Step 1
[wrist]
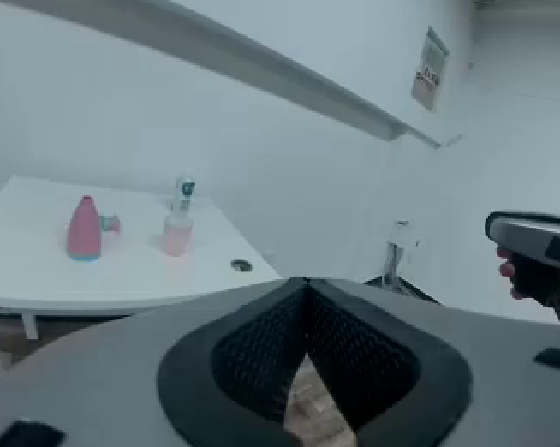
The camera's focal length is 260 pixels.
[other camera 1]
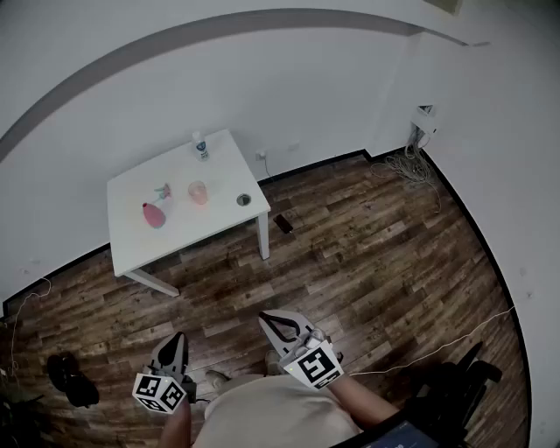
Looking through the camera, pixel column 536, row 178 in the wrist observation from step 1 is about 1513 mm away.
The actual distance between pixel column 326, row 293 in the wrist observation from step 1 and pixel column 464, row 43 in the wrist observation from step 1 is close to 2817 mm.
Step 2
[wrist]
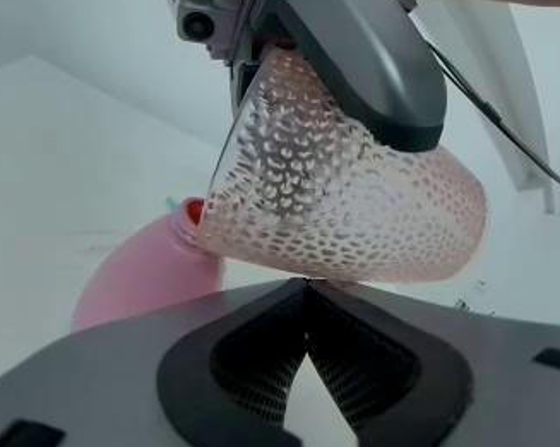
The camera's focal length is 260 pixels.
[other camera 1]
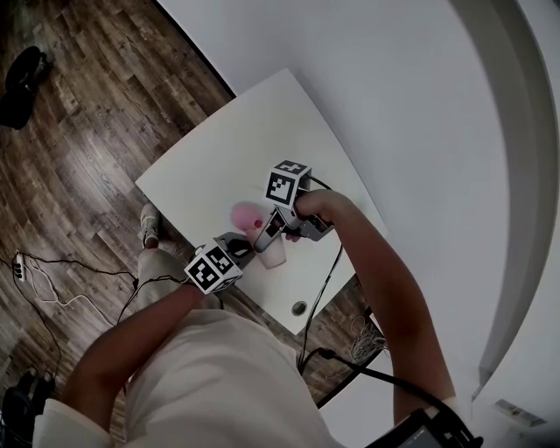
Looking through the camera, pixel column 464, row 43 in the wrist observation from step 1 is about 1647 mm away.
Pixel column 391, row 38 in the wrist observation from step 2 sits 49 mm from the camera.
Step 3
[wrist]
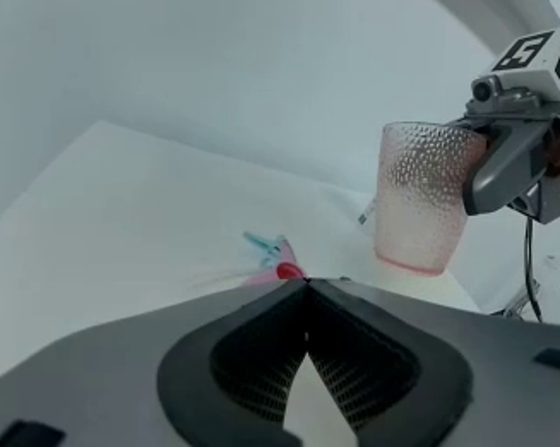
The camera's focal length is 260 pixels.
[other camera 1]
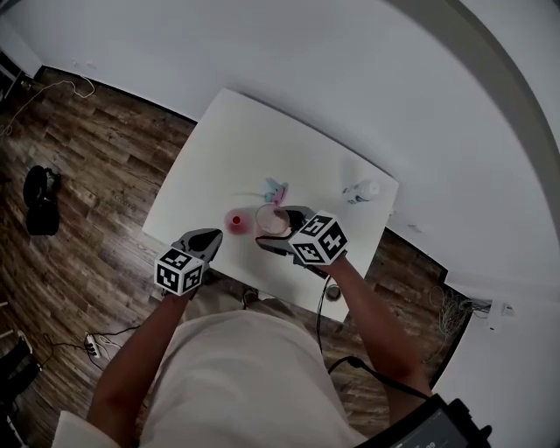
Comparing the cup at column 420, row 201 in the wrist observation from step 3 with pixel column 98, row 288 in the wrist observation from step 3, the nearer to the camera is the cup at column 420, row 201 in the wrist observation from step 3.
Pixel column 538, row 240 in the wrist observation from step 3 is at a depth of 1263 mm.
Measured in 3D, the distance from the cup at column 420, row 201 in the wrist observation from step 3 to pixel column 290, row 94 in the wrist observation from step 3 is 491 mm.
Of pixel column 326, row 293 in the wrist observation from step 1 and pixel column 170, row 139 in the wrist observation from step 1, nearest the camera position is pixel column 326, row 293 in the wrist observation from step 1.
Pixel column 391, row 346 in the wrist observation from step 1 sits 71 mm from the camera.
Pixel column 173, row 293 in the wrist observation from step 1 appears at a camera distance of 611 mm.
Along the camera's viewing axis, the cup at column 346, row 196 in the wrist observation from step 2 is 72 mm out.
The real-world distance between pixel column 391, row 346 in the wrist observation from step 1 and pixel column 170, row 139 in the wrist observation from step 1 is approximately 1152 mm.
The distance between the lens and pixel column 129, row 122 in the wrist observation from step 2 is 394 mm.
